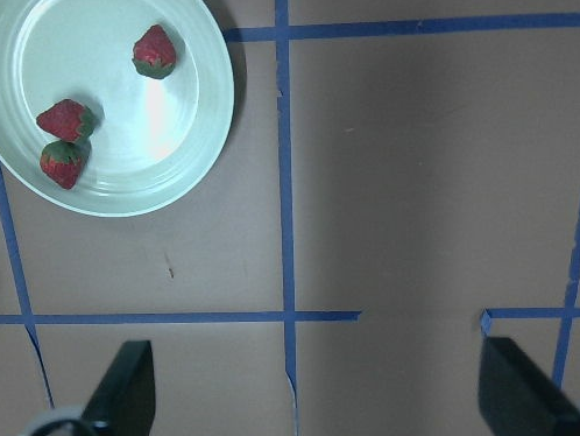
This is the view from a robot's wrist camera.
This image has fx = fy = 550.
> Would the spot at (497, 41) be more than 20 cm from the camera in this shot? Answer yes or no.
yes
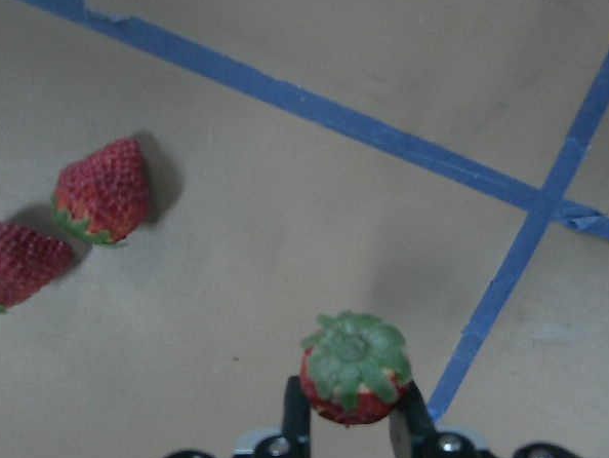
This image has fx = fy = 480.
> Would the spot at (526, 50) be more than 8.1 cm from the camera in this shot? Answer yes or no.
yes
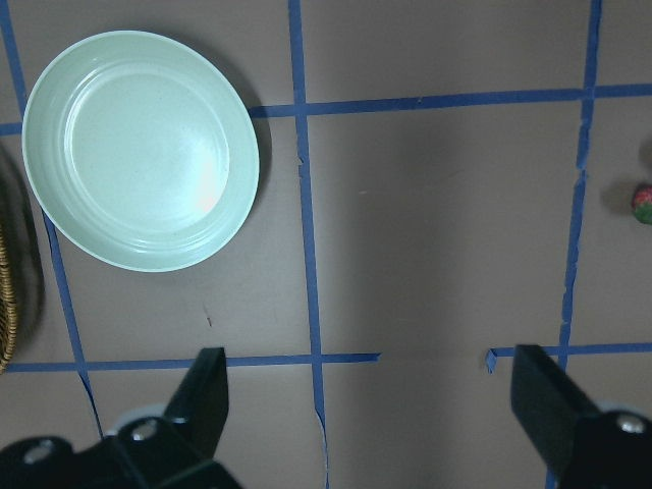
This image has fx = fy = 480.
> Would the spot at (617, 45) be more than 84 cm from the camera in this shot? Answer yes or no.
no
